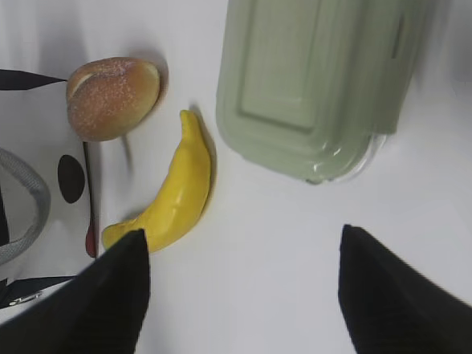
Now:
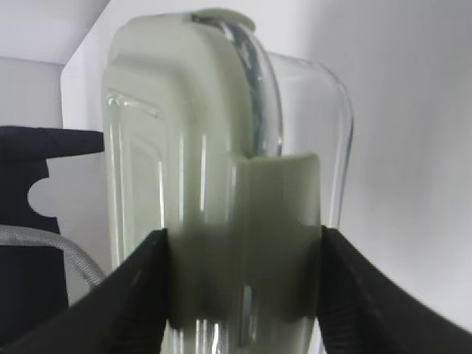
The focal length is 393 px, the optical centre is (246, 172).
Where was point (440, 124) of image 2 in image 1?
out of view
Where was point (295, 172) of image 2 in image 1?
out of view
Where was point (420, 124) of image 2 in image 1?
out of view
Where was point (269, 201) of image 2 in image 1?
out of view
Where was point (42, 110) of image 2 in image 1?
out of view
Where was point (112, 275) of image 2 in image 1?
on the gripper
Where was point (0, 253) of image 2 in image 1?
out of view
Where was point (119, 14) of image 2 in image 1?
out of view
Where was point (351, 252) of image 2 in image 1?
on the gripper
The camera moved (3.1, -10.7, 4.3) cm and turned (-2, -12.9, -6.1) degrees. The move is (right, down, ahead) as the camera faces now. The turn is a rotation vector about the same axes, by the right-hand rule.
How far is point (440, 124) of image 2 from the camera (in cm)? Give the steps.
Match in image 1: out of view, so can't triangulate
Depth ≈ 17.4 cm
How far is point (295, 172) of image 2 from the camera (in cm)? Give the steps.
Match in image 1: out of view, so can't triangulate
Depth ≈ 9.0 cm
